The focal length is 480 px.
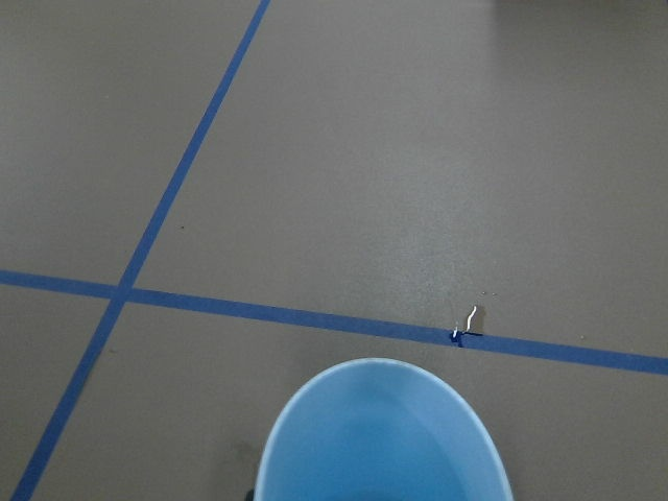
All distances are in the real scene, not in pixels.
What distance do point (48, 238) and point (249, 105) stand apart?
185mm

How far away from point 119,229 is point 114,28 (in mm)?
266

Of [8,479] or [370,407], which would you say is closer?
[370,407]

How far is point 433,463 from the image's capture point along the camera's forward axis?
0.17 metres

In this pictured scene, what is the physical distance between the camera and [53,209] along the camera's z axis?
13.77 inches

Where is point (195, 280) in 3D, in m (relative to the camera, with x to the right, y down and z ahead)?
(-0.089, 0.020, 0.309)

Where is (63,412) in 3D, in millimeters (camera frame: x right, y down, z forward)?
(-149, 90, 264)

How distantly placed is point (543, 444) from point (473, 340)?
6.3cm

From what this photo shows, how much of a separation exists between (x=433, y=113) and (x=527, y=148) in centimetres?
7.9

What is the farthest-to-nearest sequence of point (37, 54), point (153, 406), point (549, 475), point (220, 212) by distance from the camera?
point (37, 54)
point (220, 212)
point (153, 406)
point (549, 475)

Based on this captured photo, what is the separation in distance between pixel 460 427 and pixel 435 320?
131 millimetres

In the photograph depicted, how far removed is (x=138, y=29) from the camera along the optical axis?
0.48 metres

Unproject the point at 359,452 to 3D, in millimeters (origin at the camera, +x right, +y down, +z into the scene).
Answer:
(9, 74, 176)

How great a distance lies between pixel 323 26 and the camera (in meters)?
0.47

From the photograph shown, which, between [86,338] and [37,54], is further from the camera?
[37,54]

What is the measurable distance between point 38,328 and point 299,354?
0.16 meters

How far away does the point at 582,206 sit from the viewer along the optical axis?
330 millimetres

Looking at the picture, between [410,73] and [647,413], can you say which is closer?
[647,413]

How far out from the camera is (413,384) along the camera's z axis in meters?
0.16

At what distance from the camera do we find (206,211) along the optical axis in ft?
1.12

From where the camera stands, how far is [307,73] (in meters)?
0.43

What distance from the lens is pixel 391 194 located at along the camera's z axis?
34.3 cm

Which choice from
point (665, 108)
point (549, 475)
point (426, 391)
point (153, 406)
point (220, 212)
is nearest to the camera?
point (426, 391)
